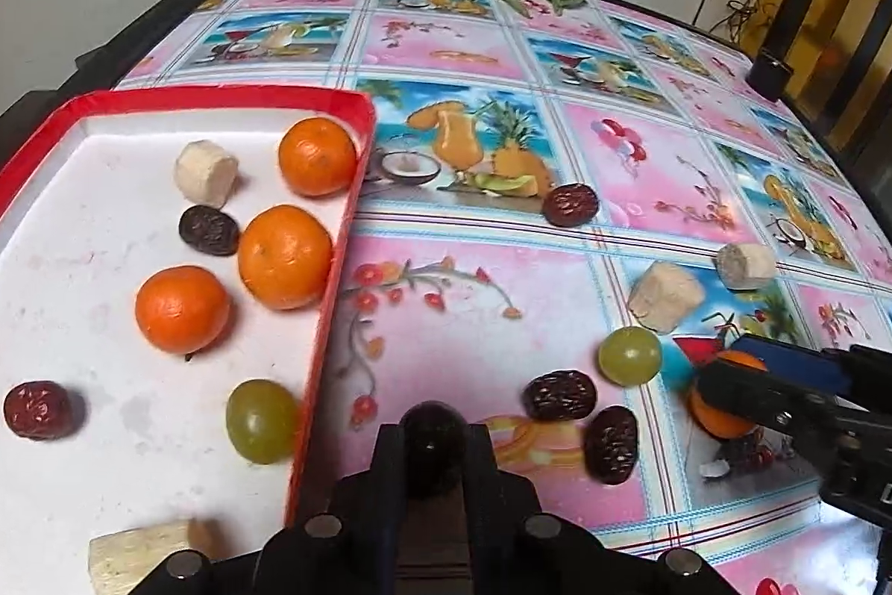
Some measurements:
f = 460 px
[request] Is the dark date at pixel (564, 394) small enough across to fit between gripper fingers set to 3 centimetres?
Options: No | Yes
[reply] Yes
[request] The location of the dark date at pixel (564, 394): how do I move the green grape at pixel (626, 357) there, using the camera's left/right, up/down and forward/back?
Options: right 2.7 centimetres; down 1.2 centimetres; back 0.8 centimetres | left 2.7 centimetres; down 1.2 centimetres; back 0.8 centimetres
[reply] left 2.7 centimetres; down 1.2 centimetres; back 0.8 centimetres
